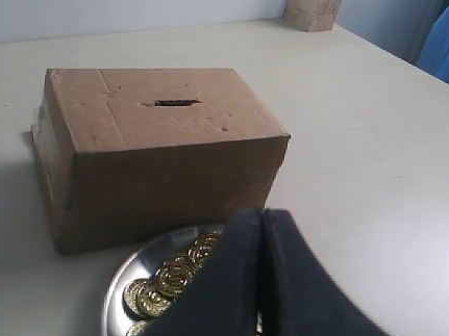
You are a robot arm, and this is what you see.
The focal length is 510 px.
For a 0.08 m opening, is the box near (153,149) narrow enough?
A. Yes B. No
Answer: B
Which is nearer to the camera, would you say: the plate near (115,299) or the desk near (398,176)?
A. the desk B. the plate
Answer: B
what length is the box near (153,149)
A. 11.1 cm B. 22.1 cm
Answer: B
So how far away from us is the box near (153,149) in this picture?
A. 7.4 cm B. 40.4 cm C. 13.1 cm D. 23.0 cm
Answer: B
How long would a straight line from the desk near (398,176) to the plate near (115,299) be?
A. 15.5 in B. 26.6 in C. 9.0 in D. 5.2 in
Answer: A
